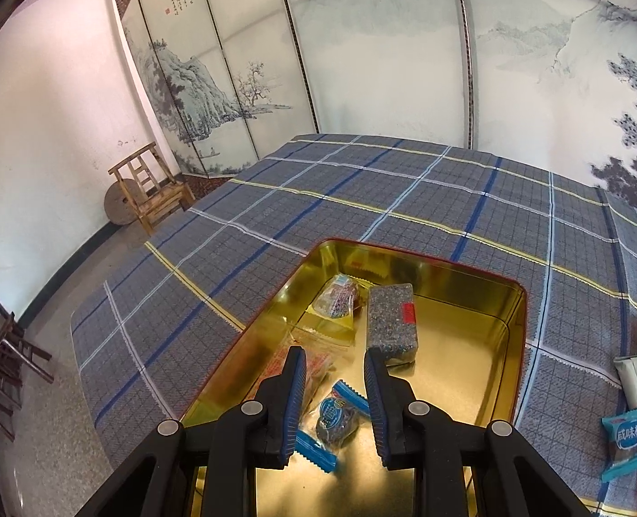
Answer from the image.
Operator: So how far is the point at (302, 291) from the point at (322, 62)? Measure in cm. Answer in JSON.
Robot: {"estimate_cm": 73.0}
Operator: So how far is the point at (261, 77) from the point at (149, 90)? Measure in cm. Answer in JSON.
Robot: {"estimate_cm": 108.6}
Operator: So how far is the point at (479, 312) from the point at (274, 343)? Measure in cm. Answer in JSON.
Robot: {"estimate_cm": 16.6}
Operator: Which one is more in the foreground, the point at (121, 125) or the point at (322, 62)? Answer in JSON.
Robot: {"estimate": "point at (322, 62)"}
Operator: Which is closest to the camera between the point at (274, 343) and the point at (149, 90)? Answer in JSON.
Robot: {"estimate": "point at (274, 343)"}
